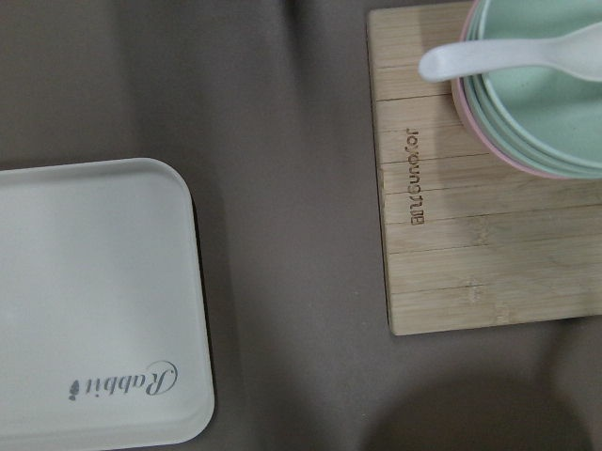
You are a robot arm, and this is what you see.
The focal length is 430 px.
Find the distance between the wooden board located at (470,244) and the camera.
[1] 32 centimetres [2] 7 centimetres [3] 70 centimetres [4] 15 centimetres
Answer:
1
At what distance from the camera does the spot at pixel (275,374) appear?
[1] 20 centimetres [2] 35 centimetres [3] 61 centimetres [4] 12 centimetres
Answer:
2
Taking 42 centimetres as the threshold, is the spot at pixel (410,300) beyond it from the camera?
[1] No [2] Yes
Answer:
1
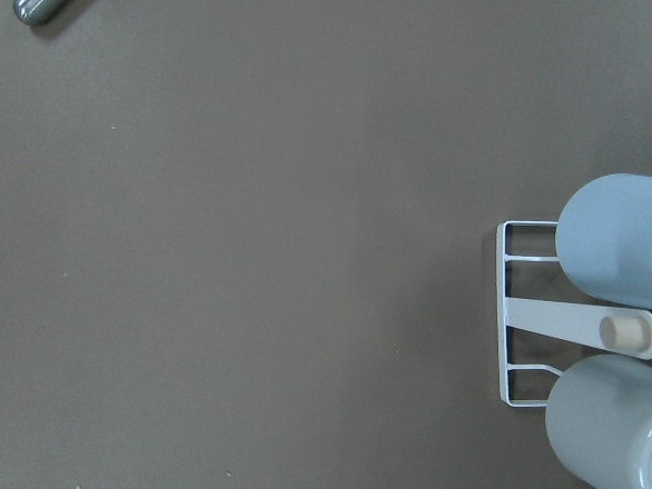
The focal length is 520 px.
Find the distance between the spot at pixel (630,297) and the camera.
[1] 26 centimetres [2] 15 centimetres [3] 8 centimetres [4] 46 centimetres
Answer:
1
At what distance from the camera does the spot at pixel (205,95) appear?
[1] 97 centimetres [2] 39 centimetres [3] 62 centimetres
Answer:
2
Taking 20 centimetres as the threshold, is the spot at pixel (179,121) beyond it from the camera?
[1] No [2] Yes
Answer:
2
